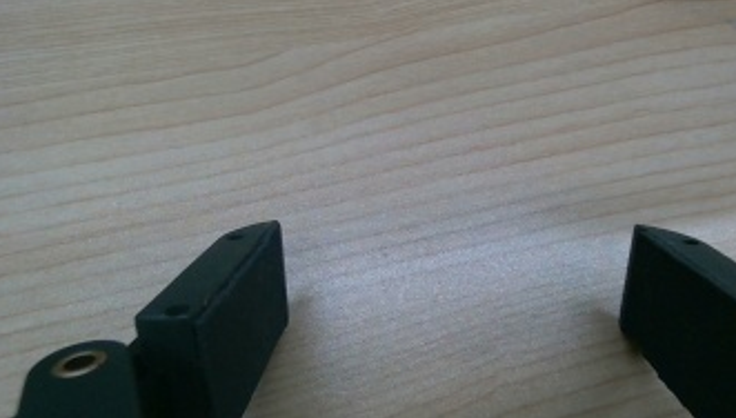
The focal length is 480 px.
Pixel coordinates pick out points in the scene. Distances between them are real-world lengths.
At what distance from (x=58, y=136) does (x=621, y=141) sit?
0.493ft

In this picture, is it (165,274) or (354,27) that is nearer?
(165,274)

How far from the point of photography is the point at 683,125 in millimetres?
125

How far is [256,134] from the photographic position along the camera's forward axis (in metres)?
0.132

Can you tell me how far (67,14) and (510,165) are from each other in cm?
14.6

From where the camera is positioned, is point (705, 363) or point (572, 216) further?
point (572, 216)

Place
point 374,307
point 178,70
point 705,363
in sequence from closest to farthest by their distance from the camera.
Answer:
point 705,363, point 374,307, point 178,70

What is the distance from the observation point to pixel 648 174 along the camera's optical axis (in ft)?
0.387

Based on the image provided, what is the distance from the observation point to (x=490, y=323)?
101 millimetres

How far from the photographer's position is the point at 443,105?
13.4 centimetres

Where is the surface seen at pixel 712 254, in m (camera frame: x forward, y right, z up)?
(0.074, 0.057, -0.007)

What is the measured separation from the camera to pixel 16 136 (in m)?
0.137

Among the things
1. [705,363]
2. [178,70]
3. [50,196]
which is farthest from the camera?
[178,70]

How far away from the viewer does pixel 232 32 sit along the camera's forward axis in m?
0.154

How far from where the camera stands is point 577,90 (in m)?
0.134

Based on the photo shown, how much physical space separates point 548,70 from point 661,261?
3.10 inches

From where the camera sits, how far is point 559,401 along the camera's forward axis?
0.302ft

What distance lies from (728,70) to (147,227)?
166mm

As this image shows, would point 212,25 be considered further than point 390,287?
Yes

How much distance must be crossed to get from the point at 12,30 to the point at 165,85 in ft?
0.188

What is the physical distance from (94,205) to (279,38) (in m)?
0.070

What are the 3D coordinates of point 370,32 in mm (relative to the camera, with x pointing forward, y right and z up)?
(151, 1, 54)

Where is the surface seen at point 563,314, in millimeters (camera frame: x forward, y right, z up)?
(101, 43, -23)
